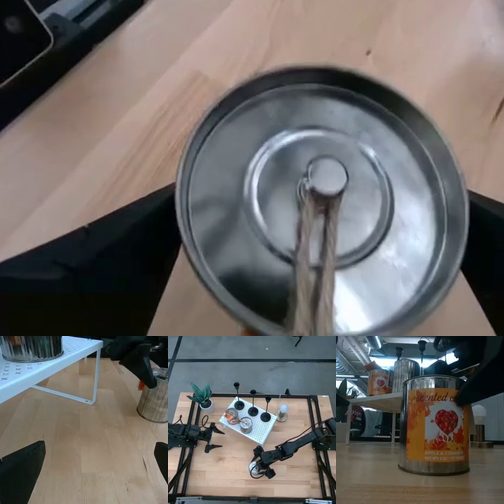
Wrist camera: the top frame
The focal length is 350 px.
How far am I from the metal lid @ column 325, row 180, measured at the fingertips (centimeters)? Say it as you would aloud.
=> three centimetres
